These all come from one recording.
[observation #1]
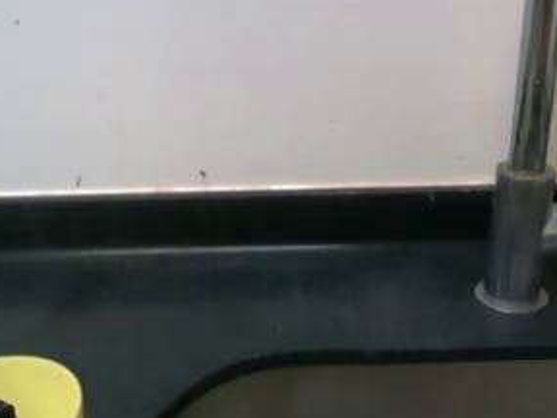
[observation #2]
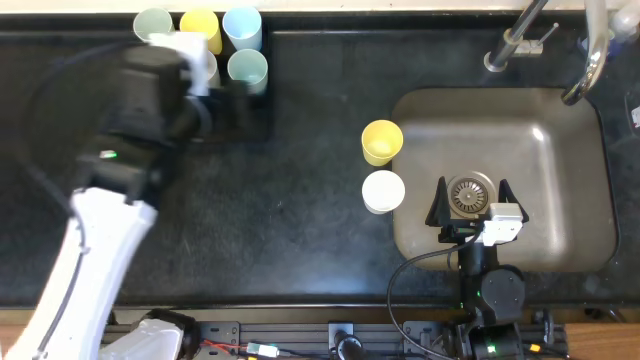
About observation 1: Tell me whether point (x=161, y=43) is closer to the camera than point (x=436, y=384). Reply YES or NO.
NO
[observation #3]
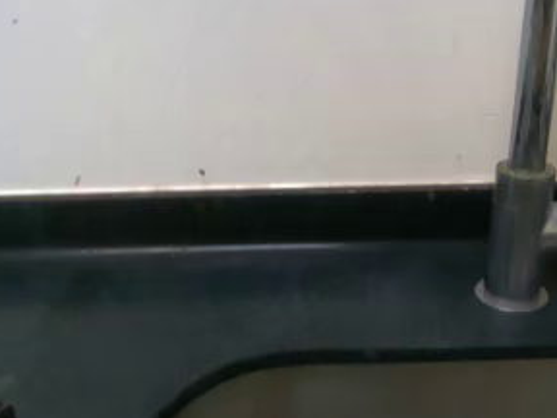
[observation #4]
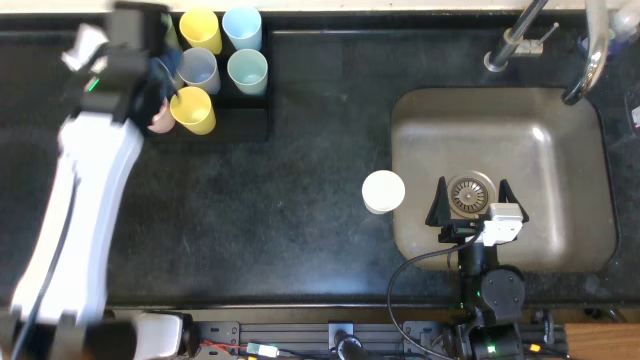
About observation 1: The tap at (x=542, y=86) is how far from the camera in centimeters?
36.0
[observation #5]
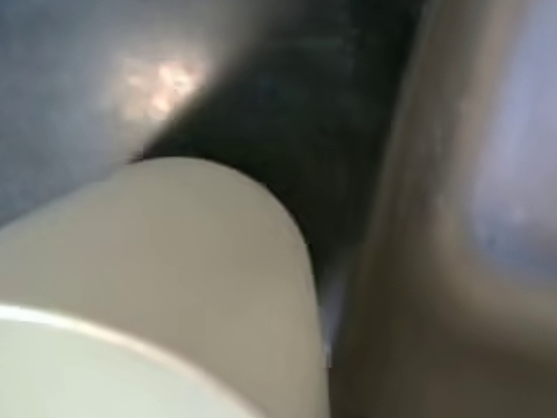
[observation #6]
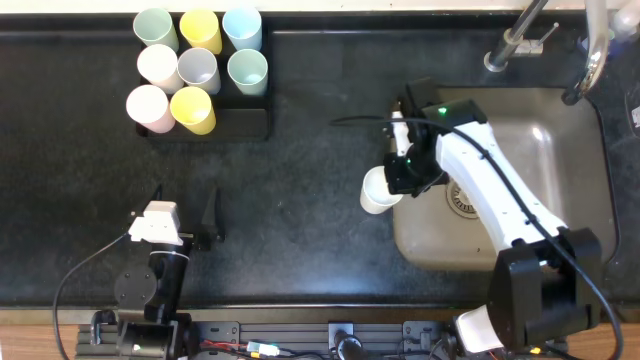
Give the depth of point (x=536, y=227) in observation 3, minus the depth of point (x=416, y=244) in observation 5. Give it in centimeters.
22.8
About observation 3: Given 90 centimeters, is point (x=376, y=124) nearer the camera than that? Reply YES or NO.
YES
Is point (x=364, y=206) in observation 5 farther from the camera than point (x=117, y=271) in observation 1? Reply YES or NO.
NO
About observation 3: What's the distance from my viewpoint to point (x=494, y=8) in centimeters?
44.0
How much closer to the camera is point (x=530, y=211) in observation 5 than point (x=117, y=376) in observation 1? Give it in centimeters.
21.9
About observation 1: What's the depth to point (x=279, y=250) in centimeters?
49.3
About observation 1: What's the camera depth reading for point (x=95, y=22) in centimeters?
45.9
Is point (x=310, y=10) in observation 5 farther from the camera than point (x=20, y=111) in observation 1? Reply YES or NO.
NO
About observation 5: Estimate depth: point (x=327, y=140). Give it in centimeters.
14.1
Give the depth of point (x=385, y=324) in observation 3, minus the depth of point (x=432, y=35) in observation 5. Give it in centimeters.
26.4
